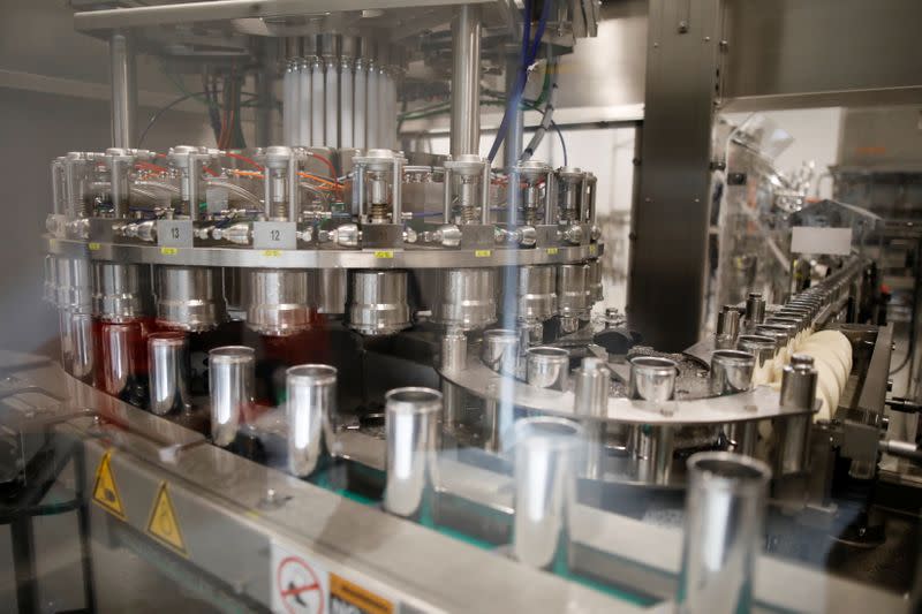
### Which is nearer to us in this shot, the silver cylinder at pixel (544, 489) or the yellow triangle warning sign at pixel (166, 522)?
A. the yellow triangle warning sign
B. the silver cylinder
B. the silver cylinder

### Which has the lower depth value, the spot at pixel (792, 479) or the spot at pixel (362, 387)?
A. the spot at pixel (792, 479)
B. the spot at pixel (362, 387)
A. the spot at pixel (792, 479)

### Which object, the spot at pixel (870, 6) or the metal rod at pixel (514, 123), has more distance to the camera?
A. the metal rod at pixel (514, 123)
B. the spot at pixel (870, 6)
B. the spot at pixel (870, 6)

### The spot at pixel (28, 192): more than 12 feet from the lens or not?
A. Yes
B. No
B. No

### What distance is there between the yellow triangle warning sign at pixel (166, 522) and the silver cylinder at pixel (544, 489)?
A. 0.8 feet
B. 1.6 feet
B. 1.6 feet

